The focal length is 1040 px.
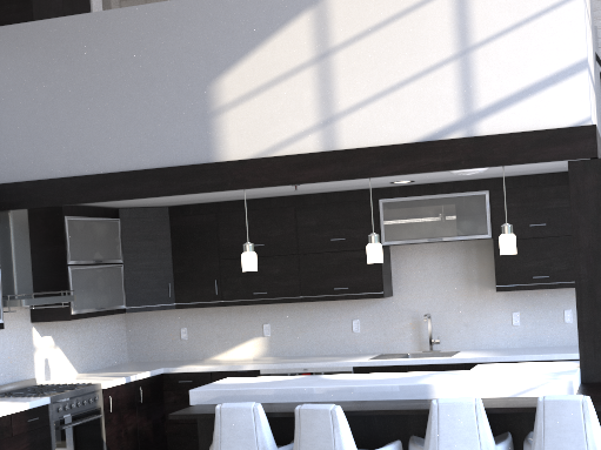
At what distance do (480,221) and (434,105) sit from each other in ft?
6.87

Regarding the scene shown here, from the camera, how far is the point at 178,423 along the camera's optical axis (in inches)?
347

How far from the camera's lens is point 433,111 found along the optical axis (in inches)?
255

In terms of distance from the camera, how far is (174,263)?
919cm

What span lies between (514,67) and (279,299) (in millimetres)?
3333

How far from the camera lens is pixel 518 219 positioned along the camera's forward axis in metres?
8.28

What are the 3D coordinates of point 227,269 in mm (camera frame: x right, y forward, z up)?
(-632, 9032, -389)

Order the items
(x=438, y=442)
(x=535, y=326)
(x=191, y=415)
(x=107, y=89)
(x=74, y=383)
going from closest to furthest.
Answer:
(x=438, y=442), (x=191, y=415), (x=107, y=89), (x=74, y=383), (x=535, y=326)

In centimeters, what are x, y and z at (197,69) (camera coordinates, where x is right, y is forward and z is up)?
(-68, 698, 102)

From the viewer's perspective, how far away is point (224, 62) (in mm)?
6924

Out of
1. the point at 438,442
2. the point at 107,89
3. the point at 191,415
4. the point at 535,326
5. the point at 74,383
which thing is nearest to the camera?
the point at 438,442

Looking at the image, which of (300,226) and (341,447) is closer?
(341,447)

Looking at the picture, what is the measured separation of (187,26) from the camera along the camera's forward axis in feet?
23.0

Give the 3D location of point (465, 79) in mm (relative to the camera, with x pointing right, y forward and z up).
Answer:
(1006, 6432, 888)

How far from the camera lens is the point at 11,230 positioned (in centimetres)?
755

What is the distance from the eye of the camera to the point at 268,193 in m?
8.49

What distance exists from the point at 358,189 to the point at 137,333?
2555mm

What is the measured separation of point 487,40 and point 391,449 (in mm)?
2562

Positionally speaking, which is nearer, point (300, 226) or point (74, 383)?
point (74, 383)

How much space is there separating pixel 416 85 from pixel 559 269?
2.43 metres

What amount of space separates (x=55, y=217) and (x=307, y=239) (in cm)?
208

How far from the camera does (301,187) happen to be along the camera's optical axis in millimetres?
8097
